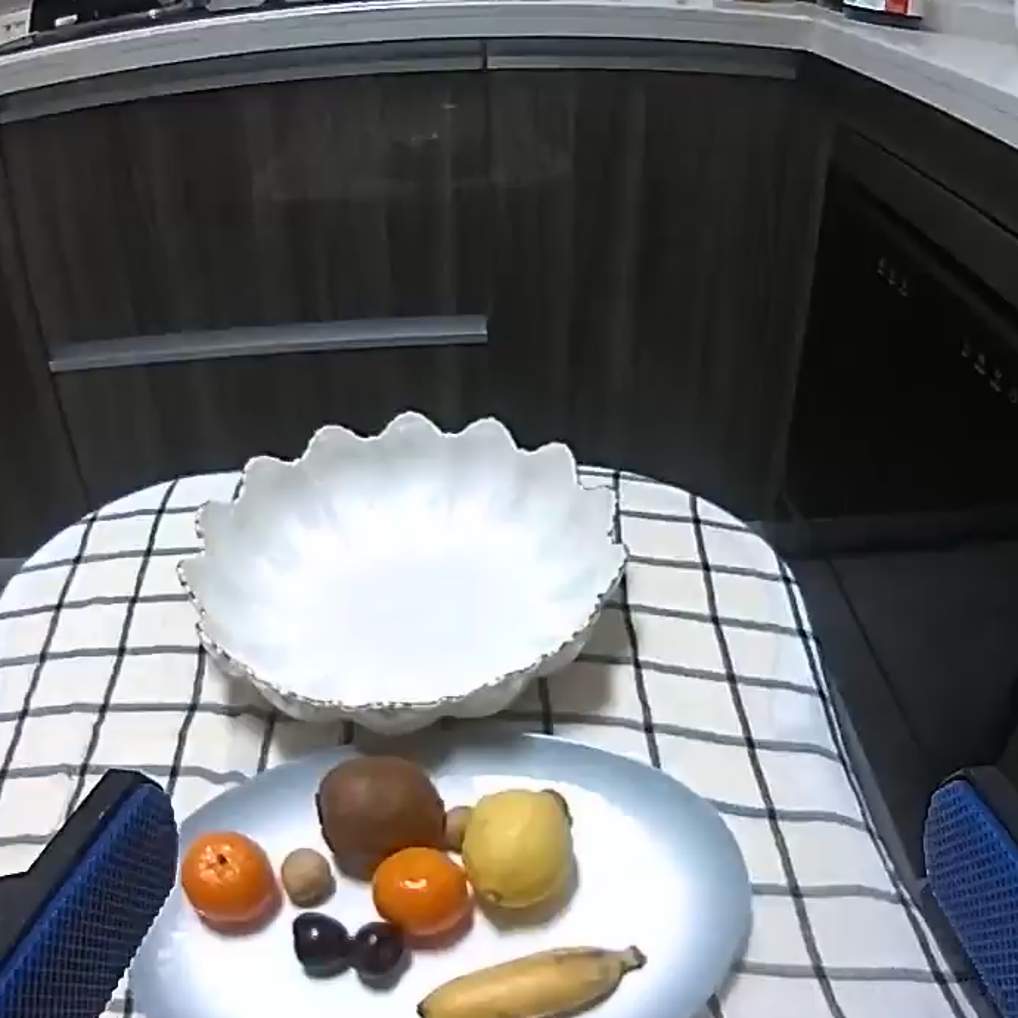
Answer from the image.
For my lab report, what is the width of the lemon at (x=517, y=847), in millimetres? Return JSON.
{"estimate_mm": 51}
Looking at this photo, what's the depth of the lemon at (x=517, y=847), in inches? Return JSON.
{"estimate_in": 16.0}
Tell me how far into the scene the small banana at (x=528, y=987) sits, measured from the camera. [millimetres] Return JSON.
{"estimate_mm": 369}
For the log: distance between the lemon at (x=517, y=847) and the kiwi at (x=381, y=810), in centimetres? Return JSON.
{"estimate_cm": 7.2}
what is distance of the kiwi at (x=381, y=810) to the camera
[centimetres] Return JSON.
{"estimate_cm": 42.9}
